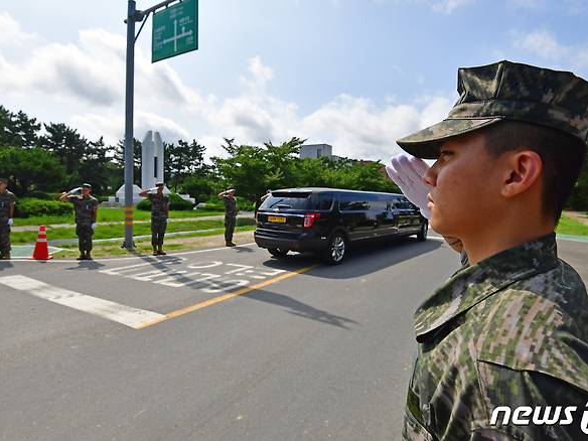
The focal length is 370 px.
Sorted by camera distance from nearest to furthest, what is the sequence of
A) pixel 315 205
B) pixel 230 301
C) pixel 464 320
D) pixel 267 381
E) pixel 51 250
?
pixel 464 320, pixel 267 381, pixel 230 301, pixel 315 205, pixel 51 250

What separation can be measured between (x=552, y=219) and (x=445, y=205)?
252 mm

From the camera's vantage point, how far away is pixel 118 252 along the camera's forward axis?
9.54 m

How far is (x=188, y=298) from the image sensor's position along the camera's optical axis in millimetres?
5321

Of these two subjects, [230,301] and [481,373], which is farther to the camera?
[230,301]

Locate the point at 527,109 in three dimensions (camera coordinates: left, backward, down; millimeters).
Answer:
(-553, -866, -264)

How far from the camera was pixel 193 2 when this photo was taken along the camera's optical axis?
31.5 ft

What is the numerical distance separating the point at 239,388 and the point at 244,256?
20.4 feet

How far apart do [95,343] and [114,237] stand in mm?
9672

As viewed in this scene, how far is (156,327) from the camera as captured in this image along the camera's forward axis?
13.8 ft

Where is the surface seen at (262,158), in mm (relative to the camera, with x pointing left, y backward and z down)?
(1999, -23095, -3895)

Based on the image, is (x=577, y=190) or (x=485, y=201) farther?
(x=577, y=190)

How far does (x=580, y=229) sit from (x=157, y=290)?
21068 millimetres

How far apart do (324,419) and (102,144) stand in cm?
6181

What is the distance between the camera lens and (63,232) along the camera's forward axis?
12941 millimetres

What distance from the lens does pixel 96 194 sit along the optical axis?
44.2m

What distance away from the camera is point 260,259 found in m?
8.71

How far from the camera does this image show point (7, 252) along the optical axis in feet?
27.1

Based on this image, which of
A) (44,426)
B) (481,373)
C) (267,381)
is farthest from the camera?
(267,381)

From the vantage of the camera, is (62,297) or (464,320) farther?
(62,297)

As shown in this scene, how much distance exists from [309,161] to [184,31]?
20402 mm

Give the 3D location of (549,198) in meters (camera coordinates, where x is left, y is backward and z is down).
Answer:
(-0.62, -0.89, -0.05)

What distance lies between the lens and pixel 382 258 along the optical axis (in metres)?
9.18
